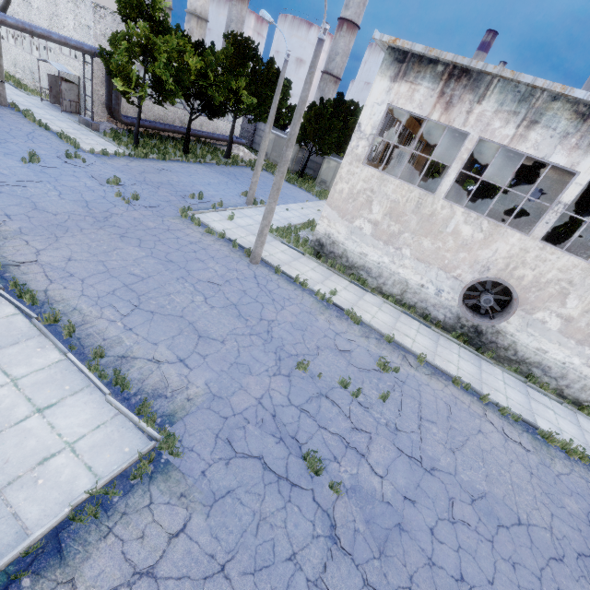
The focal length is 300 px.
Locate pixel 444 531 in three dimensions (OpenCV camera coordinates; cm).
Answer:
(332, 524, 653)

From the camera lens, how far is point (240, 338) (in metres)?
9.38

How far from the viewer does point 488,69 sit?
1082 cm

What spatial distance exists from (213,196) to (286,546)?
18974mm

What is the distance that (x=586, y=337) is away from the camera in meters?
12.1

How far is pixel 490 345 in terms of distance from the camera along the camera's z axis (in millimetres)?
14000

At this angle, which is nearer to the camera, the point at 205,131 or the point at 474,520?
the point at 474,520

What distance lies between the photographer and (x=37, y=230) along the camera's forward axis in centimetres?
1042

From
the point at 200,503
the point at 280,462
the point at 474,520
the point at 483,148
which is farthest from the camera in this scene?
the point at 483,148

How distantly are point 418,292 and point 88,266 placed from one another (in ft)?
46.2

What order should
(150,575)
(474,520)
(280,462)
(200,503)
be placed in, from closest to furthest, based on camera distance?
(150,575)
(200,503)
(280,462)
(474,520)

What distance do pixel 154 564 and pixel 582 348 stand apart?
53.4 ft

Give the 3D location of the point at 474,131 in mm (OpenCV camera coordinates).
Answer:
(7227, -6596, 11891)

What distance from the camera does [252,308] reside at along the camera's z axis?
10.9 meters

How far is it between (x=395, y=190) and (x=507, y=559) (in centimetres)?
1313

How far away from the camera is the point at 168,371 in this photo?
7484 mm

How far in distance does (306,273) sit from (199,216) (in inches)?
270

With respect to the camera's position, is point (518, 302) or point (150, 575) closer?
point (150, 575)

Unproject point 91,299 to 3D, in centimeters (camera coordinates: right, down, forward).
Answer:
(-596, 12, 866)

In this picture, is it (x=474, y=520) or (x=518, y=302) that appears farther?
(x=518, y=302)

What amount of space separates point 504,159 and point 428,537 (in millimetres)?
30098

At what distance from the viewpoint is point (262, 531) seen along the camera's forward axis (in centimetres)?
541

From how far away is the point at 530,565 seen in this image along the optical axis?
21.5 ft
